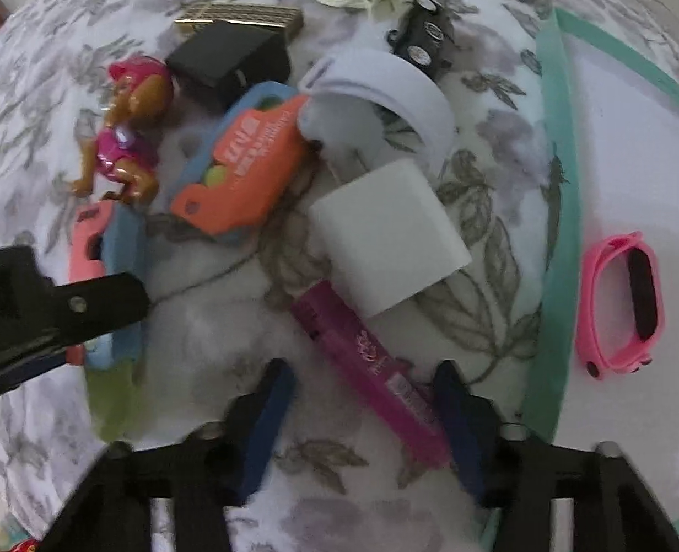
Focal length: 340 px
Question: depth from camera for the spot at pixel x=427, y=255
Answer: 9.3 cm

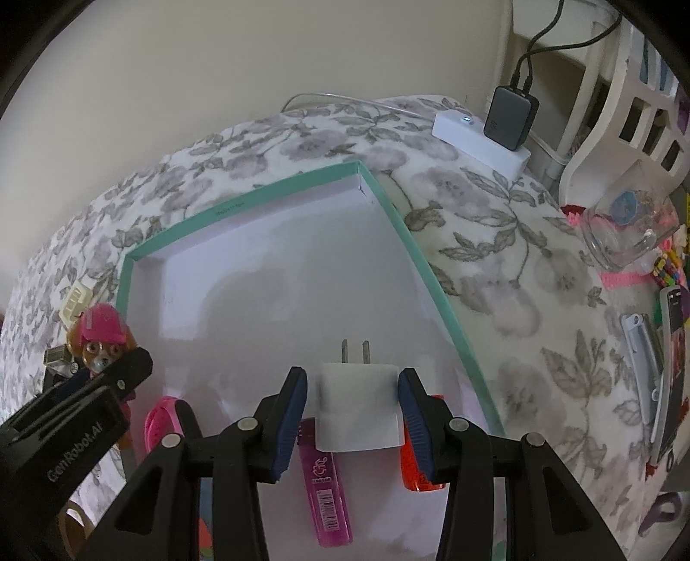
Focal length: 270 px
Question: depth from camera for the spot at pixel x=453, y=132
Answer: 24.3 cm

